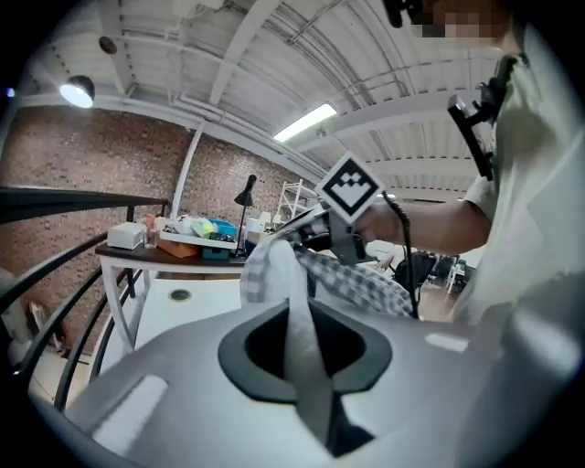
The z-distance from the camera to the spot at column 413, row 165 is 230.5 centimeters.
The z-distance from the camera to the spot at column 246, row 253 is 84.7 centimeters.
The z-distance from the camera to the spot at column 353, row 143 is 252.8 centimeters.
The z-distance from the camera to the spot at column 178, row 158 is 187.4 centimeters.
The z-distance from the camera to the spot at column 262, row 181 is 300.2 centimeters.
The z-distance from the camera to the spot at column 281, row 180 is 329.9 centimeters.
